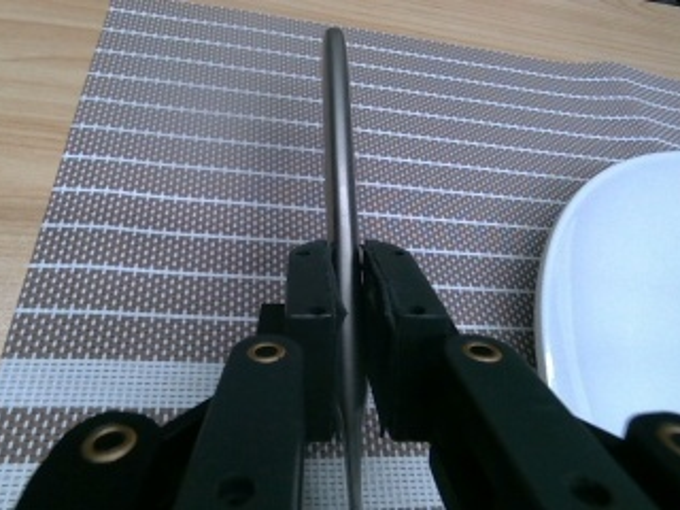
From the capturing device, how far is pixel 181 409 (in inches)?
4.14

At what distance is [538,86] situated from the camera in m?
0.214

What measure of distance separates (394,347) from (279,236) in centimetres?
6.9

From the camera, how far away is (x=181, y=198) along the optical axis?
0.135 meters

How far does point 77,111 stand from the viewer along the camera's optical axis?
5.60 inches

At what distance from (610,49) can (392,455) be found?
0.245m

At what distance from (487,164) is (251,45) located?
0.337 feet

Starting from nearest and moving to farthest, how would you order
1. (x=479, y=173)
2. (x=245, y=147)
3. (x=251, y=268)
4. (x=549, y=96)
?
(x=251, y=268) < (x=245, y=147) < (x=479, y=173) < (x=549, y=96)

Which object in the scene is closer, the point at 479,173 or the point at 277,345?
the point at 277,345

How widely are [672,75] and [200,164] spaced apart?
24.8 cm

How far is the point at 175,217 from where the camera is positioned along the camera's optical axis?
0.131m

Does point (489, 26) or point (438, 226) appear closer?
point (438, 226)

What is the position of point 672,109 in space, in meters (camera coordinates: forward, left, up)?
(0.231, -0.157, 0.069)

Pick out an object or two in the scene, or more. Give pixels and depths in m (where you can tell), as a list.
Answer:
- slim silver metal utensil handle (336, 137)
- brown-and-white striped placemat (168, 213): 0.132 m

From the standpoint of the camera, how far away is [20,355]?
102 mm

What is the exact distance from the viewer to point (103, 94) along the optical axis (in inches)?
5.86

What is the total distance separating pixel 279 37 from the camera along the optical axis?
18.8cm

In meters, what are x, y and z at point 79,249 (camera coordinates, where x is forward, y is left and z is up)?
(0.119, 0.070, 0.001)
